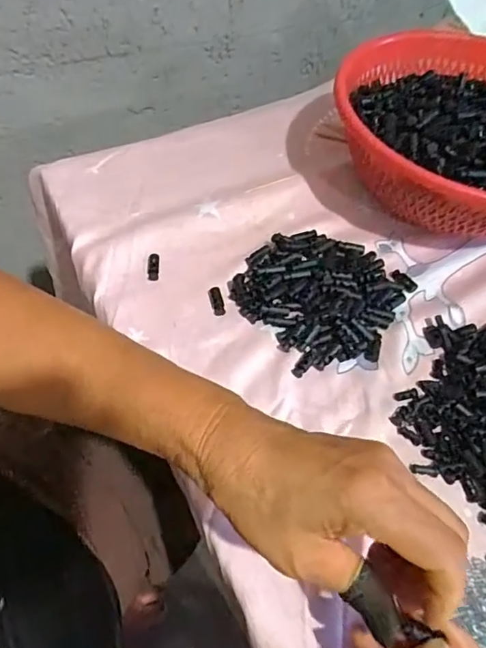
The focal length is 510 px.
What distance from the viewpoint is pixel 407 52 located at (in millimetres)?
527

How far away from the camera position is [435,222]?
17.52 inches

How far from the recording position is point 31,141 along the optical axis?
76.1 centimetres

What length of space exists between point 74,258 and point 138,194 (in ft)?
0.306

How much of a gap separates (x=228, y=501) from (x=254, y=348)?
0.569 feet

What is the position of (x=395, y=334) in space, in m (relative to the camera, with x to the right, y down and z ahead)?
(0.125, 0.009, 0.416)

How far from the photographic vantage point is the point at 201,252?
1.489 ft

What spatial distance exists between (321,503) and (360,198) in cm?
36.2

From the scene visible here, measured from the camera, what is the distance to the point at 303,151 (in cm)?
54.2

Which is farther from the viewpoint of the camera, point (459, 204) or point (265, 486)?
point (459, 204)

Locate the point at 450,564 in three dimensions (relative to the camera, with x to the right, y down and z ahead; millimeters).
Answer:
(89, 103, 217)

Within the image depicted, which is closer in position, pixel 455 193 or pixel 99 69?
pixel 455 193

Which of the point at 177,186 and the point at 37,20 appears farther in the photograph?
the point at 37,20

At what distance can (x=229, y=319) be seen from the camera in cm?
41.6

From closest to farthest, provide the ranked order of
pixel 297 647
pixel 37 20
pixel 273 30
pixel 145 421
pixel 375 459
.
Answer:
pixel 375 459 → pixel 145 421 → pixel 297 647 → pixel 37 20 → pixel 273 30

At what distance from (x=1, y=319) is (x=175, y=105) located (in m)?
0.643

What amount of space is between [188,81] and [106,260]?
1.610ft

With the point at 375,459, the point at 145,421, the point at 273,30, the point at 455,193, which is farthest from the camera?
the point at 273,30

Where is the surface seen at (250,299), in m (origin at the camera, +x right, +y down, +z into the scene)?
(0.006, -0.020, 0.420)

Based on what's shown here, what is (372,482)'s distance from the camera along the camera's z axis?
22.1cm

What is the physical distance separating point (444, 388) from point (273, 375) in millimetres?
130

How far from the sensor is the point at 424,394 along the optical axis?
386 millimetres

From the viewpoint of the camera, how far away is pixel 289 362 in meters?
0.394
